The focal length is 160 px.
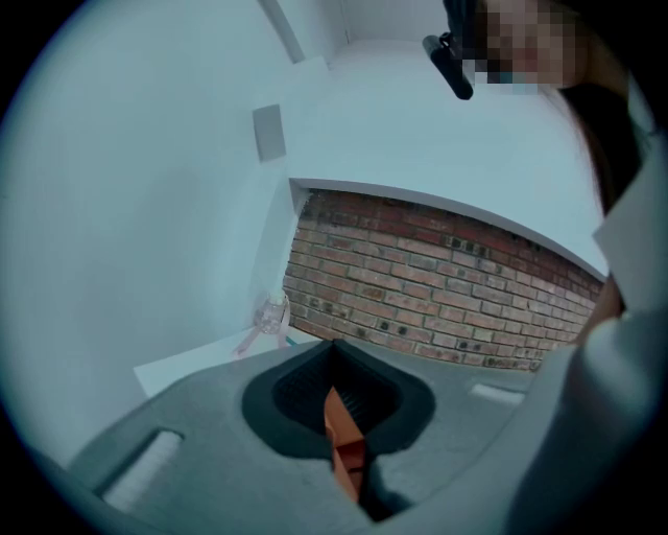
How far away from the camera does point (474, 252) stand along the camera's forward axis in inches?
21.67

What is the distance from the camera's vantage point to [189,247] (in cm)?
40.5

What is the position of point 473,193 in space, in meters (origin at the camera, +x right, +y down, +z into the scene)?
(0.510, -0.262, 0.435)

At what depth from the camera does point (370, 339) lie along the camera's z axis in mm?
636

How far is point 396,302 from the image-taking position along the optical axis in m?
0.62

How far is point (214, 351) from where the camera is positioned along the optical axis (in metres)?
0.37

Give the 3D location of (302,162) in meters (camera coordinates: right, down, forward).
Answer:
(-0.138, -0.446, 0.606)

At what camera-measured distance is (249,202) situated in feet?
1.97

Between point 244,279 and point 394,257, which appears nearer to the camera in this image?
point 244,279

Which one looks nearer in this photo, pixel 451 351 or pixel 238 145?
pixel 238 145

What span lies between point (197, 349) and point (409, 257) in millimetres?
824

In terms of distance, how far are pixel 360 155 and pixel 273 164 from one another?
0.37 metres

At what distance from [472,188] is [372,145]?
1.383 ft

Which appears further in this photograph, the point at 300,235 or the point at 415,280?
the point at 300,235

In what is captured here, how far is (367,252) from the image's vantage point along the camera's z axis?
672 mm

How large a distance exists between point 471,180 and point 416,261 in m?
0.39

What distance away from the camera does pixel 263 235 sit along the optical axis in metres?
0.59
